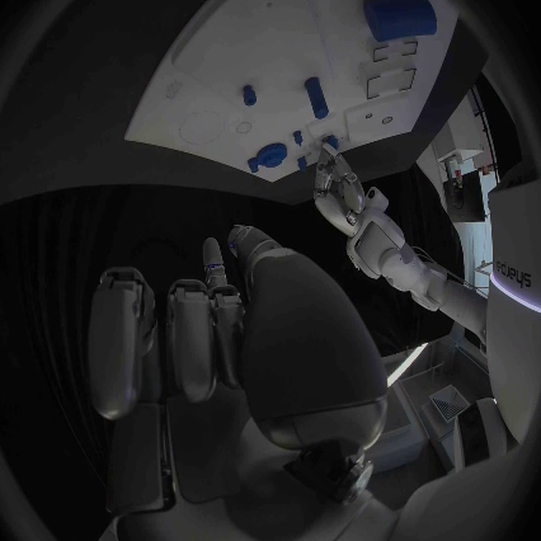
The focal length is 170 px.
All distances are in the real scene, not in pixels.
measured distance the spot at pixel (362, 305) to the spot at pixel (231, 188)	1034 millimeters
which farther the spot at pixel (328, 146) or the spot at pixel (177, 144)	the spot at pixel (328, 146)
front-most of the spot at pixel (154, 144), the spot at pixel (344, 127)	the spot at pixel (154, 144)
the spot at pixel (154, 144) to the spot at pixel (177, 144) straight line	34 millimeters
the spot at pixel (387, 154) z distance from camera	401 millimeters
